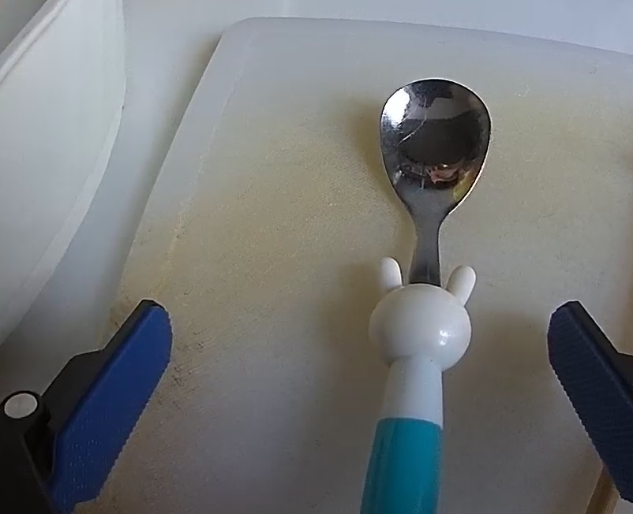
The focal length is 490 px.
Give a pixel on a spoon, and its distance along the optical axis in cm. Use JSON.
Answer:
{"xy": [432, 150], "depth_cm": 13.7}

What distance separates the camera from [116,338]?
3.74 inches

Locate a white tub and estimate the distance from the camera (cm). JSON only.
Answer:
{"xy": [45, 87], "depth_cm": 9.8}

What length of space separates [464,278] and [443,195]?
2.7cm

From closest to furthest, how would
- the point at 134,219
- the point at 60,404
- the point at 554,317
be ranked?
the point at 60,404 < the point at 554,317 < the point at 134,219

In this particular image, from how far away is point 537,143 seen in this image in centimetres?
14.5

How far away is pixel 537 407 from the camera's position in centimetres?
10.7

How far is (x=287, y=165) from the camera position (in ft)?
0.48

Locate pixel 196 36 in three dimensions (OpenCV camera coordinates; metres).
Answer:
(-0.056, -0.098, 0.199)

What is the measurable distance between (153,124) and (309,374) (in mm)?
114

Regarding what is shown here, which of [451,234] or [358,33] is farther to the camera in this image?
[358,33]

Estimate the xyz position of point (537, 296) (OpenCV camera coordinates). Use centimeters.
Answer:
(5.9, 1.2, 12.1)

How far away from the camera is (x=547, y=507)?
0.10 m

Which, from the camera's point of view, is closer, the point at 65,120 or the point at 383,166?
the point at 65,120

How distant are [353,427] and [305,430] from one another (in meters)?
0.01

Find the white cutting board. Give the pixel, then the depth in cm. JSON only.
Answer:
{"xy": [282, 135], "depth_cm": 15.3}

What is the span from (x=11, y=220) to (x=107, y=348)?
4.4 centimetres

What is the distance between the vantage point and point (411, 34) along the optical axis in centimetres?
17.6

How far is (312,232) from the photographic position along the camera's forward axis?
135 millimetres

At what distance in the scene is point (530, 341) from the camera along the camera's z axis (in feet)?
0.38
